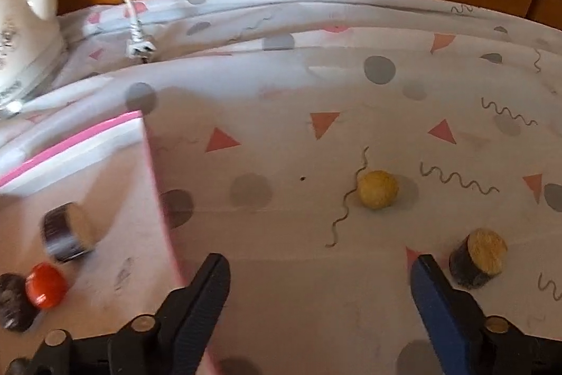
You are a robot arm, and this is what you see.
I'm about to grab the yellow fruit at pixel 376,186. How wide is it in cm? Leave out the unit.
2.7
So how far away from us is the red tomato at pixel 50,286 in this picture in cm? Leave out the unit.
14.2
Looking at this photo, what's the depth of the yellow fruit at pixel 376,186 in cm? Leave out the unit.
20.8
